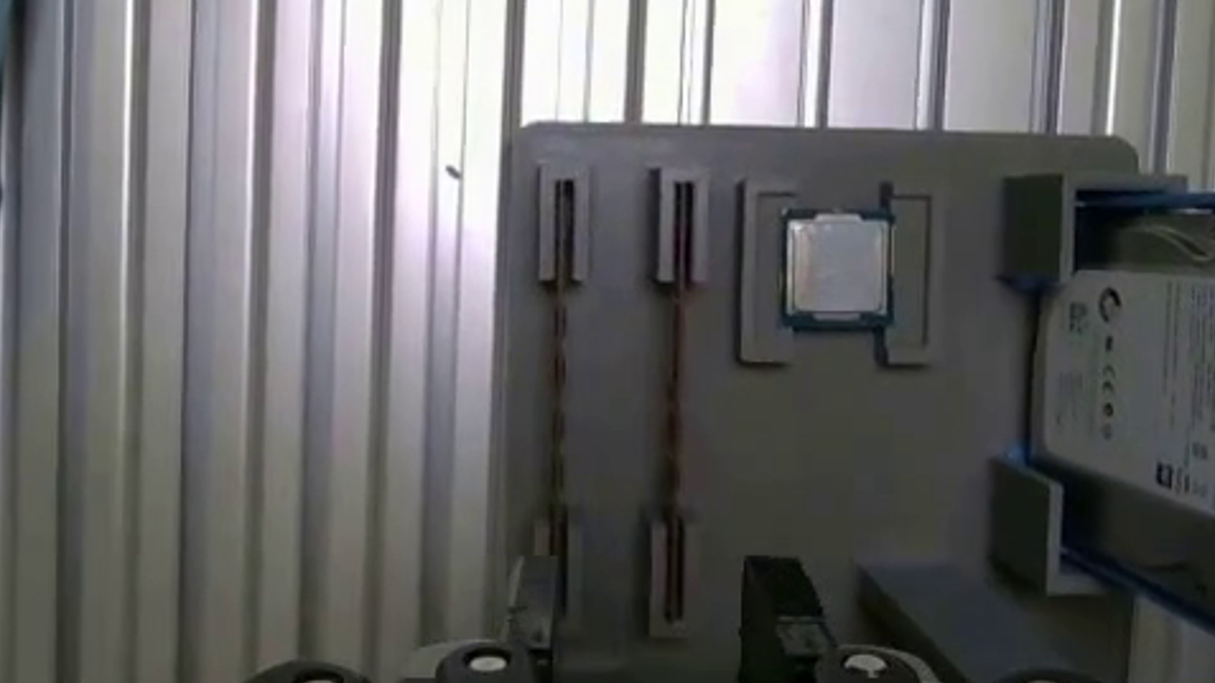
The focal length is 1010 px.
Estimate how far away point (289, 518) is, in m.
0.329
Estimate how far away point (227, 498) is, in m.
0.328
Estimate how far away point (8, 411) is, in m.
0.324
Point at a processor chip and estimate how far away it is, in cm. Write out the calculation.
Position in the image: (836, 251)
Edge pixels: (836, 212), (836, 327)
Apparent size = 327 − 212 = 115 px
True size ≈ 3.6 cm
Distance = focal length × true size / apparent size = 1010 × 3.6 / 115 = 31.6 cm
